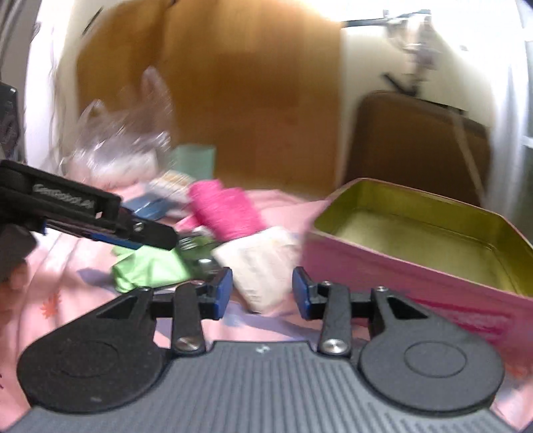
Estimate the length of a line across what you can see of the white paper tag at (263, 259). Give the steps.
Real span ≈ 7.0 cm
Opposite edges: (247, 237), (287, 293)
Span in the image = √((287 - 247)² + (293 - 237)²) = 69 px
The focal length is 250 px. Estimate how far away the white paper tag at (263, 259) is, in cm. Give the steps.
Depth = focal length · real span / span in the image = 250 · 7.0 / 69 = 25.4 cm
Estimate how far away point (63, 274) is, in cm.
20.7
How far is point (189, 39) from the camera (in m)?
0.459
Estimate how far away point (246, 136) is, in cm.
51.8
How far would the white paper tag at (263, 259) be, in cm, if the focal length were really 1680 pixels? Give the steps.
Depth = focal length · real span / span in the image = 1680 · 7.0 / 69 = 170.4 cm
